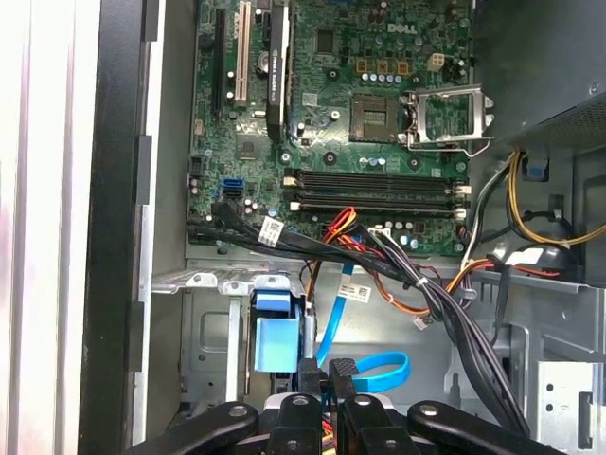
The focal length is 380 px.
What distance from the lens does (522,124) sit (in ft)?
0.897

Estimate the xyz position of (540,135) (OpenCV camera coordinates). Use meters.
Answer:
(0.180, -0.073, 0.280)

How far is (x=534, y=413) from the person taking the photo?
190mm

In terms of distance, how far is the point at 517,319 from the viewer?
0.259 m

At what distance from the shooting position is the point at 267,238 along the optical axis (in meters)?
0.256

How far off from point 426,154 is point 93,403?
30.3 centimetres

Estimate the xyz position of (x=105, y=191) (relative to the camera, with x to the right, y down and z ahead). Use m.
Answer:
(-0.086, -0.018, 0.166)

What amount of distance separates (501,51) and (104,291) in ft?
1.100

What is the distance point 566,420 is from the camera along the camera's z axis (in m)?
0.188

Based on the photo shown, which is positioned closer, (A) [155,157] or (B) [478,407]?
(A) [155,157]

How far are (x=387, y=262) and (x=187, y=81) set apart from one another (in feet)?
0.724

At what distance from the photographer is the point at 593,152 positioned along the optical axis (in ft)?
1.087

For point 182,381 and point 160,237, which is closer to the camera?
point 160,237

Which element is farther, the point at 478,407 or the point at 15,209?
the point at 15,209

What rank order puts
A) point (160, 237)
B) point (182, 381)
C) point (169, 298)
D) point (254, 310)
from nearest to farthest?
point (254, 310)
point (160, 237)
point (169, 298)
point (182, 381)

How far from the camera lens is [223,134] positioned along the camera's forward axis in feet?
1.069

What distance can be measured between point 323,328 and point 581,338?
19.3 centimetres

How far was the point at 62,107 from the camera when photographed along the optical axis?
0.337 m

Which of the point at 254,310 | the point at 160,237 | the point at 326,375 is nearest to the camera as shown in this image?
the point at 326,375

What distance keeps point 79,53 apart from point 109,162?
247 millimetres

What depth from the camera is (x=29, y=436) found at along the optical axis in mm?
331

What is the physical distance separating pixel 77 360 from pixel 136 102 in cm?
27.2

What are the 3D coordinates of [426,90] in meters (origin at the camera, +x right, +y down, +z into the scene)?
(0.110, -0.123, 0.326)
